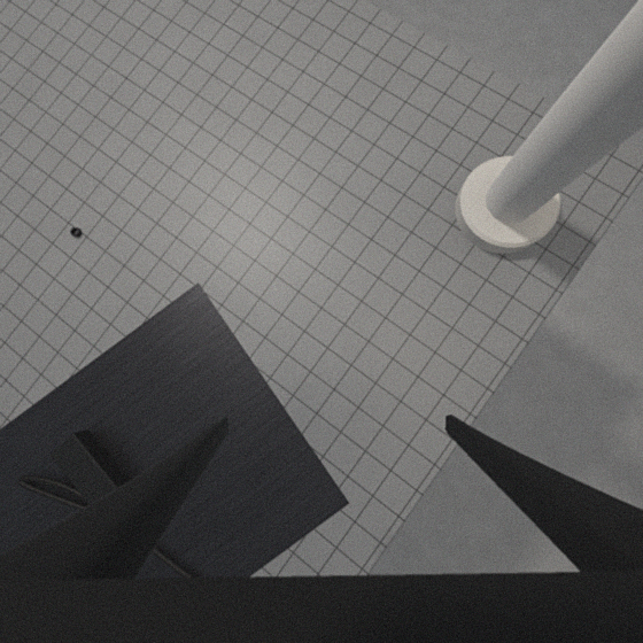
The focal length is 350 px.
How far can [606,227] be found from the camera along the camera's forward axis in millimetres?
338

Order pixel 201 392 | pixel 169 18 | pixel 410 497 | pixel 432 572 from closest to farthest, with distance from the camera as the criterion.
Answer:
1. pixel 410 497
2. pixel 201 392
3. pixel 169 18
4. pixel 432 572

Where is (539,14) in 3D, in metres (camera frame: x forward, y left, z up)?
(1.190, -0.730, 1.030)

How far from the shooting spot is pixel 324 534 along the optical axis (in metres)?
0.33

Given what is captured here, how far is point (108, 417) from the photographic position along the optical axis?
14.21 inches

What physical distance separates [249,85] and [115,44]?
0.579ft

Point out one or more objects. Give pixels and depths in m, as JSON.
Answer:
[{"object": "nut", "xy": [74, 231], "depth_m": 0.389}]

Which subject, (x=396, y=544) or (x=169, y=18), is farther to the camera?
(x=396, y=544)

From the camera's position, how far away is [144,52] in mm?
412

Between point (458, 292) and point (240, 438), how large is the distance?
0.26m

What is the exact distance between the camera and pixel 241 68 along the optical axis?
39.7cm

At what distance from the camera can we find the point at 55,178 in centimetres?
40.2

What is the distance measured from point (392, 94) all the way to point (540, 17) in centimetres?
130.2

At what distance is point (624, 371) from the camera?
1.03 metres

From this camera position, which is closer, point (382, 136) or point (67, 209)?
point (382, 136)

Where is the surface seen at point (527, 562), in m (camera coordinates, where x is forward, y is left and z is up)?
(0.991, -0.576, -0.672)

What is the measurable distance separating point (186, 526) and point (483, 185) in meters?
0.43

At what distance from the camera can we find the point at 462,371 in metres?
0.34
